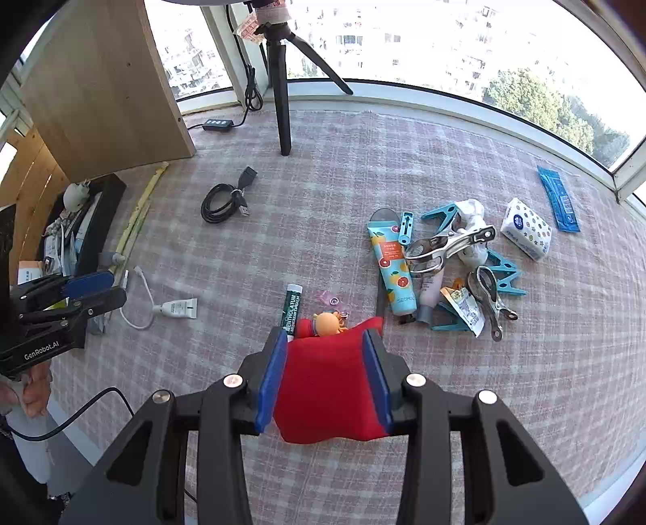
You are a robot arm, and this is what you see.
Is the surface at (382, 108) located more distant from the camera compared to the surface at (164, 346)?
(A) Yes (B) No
(A)
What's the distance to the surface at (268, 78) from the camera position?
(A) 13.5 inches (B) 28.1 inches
(A)
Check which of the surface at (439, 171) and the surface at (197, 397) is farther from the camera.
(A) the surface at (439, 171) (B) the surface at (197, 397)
(A)
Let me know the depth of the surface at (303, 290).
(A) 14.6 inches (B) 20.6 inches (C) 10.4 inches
(C)
